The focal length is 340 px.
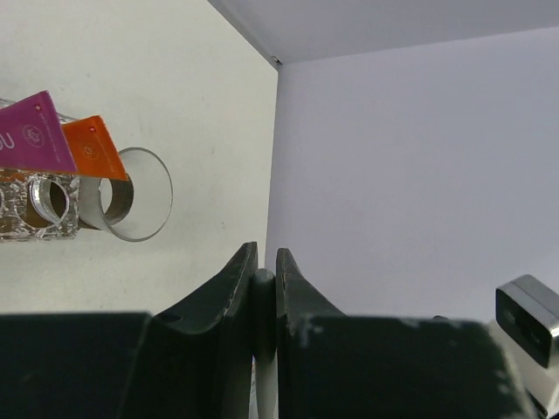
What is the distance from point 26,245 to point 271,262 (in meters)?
0.34

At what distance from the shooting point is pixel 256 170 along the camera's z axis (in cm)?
76.4

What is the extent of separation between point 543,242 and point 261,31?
69.0 centimetres

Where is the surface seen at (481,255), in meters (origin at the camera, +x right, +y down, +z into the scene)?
(0.394, 0.081, 0.657)

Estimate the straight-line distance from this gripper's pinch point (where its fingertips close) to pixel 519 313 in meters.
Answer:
0.17

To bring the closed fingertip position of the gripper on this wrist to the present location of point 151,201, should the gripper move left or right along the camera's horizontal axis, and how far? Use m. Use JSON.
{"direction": "left", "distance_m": 0.119}

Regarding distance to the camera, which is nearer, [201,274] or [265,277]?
[265,277]

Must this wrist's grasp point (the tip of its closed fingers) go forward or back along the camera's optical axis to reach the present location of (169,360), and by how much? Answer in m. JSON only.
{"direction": "back", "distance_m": 0.114}

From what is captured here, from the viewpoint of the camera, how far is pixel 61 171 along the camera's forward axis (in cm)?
20.5

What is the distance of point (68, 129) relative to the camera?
0.738ft

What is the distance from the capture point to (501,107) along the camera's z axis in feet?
2.17

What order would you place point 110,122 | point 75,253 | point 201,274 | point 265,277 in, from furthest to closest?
point 201,274
point 110,122
point 75,253
point 265,277

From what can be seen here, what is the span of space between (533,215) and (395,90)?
1.209 ft

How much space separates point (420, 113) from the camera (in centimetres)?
72.5

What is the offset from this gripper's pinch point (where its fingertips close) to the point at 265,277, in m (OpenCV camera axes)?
(0.001, 0.002, -0.045)

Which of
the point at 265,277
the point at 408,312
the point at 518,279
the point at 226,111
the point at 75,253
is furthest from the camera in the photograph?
the point at 408,312

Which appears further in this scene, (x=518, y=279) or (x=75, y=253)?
(x=75, y=253)

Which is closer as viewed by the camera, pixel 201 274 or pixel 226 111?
pixel 201 274

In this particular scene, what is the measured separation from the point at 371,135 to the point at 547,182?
33.8cm

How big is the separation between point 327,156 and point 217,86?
30.7cm

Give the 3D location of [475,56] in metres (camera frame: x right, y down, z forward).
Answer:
(0.401, -0.319, 0.688)

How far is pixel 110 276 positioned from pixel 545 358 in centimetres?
44.0

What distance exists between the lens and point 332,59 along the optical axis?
81.8 centimetres

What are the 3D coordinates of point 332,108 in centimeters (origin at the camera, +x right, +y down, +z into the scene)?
(12.9, -24.7, 80.9)

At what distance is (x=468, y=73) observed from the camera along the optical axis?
690 millimetres

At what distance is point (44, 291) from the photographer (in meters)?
0.36

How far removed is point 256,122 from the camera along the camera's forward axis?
75.4cm
